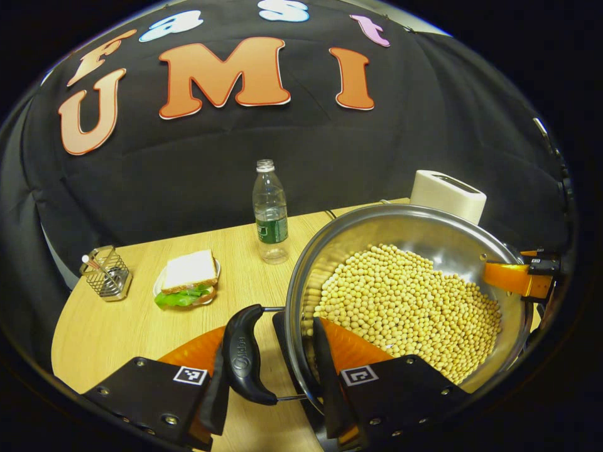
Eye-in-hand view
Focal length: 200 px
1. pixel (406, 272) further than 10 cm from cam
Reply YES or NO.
YES
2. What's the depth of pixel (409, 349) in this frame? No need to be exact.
About 13 cm.
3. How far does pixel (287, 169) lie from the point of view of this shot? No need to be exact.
Around 51 cm.
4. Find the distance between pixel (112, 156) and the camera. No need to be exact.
It's about 33 cm away.
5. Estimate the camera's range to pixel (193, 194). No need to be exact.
The camera is 49 cm from pixel (193, 194).
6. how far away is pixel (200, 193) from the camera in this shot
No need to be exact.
The depth is 49 cm.
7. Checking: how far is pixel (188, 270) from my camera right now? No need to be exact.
I'd estimate 30 cm.
